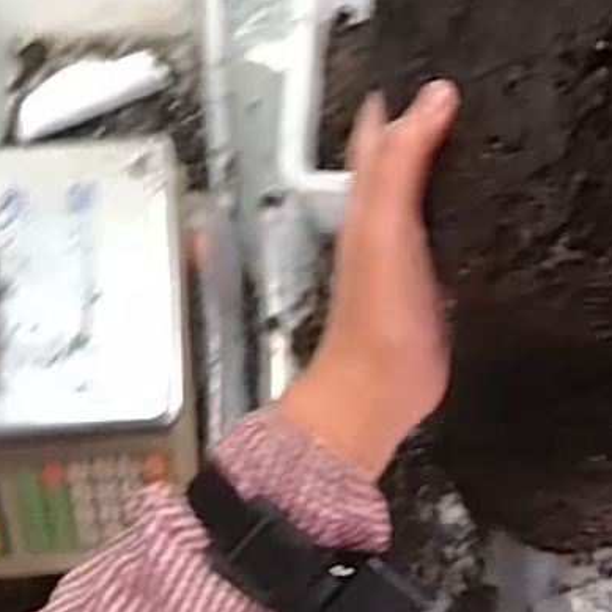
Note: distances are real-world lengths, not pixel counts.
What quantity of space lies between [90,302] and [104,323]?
20 millimetres

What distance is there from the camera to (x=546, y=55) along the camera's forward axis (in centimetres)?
30.1

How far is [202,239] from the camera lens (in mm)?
796

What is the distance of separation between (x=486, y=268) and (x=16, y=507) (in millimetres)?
438

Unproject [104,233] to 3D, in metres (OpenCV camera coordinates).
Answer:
(-0.145, -0.049, 0.666)

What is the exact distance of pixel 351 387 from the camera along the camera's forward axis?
1.146 ft

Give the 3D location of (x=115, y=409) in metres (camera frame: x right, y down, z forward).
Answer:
(-0.128, 0.071, 0.602)

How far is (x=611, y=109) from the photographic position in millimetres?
275

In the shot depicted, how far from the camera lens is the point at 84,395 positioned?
0.600 metres

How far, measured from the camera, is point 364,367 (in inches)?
13.72

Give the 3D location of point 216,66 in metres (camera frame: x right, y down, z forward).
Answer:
(-0.088, -0.227, 0.939)

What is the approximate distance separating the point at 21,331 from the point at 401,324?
36.3 centimetres

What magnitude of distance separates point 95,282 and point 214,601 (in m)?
0.361

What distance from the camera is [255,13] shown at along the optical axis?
930 mm

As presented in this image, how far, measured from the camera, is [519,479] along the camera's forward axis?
0.581 meters

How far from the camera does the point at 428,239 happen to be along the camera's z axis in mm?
343
